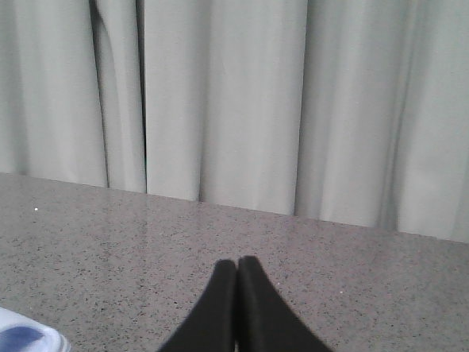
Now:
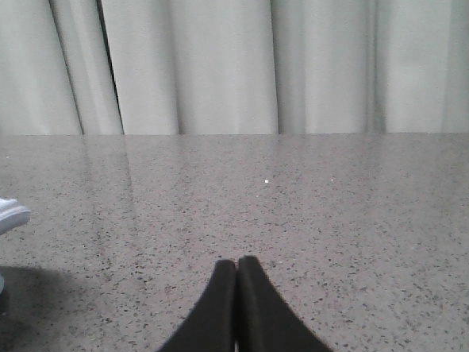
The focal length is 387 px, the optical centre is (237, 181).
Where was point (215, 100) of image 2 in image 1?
[237, 174]
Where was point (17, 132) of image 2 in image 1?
[46, 175]
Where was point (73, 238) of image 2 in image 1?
[92, 335]
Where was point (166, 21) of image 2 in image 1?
[202, 98]
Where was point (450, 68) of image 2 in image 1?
[466, 184]
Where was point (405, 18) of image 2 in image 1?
[427, 131]
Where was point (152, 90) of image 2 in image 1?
[180, 158]
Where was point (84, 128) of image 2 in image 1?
[110, 181]
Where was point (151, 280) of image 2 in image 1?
out of view
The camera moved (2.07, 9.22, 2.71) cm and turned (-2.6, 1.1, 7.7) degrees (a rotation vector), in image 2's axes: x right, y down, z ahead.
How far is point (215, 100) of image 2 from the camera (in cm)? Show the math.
Match in image 1: (237, 174)
Lens distortion: small
Without the rotation = (237, 174) rotated by (2.6, -1.1, -7.7) degrees = (227, 157)
Shift in y = 157 − 100 = 57 px
Pixels from centre = 157 − 181 = -24 px
Depth = (focal length × move down − pixels from centre × move ahead) ÷ shift = (387 × 9.22 − (-24) × 2.71) ÷ 57 = (3568.14 − (-65.04)) ÷ 57 = 3633.18 ÷ 57 = 63.7 cm
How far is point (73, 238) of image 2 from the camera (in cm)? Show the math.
Match in image 1: (92, 335)
Lens distortion: small
Without the rotation = (92, 335) rotated by (2.6, -1.1, -7.7) degrees = (107, 334)
Shift in y = 334 − 238 = 96 px
Pixels from centre = 334 − 181 = 153 px
Depth = (focal length × move down − pixels from centre × move ahead) ÷ shift = (387 × 9.22 − 153 × 2.71) ÷ 96 = (3568.14 − 414.63) ÷ 96 = 3153.51 ÷ 96 = 32.8 cm
